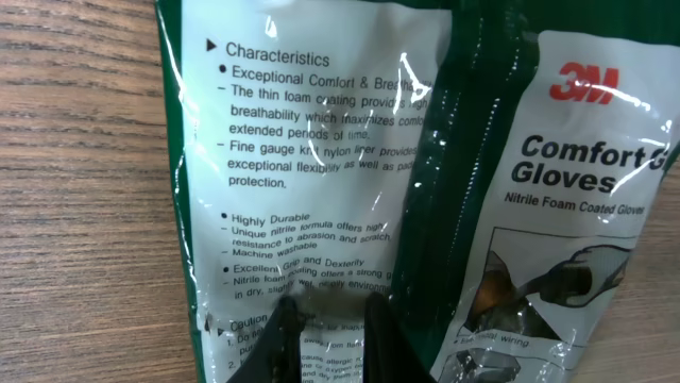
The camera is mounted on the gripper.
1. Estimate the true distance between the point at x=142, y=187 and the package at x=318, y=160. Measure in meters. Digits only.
0.040
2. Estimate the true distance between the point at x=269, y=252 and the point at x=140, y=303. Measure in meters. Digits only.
0.037
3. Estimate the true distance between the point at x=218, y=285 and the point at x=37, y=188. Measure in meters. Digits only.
0.043
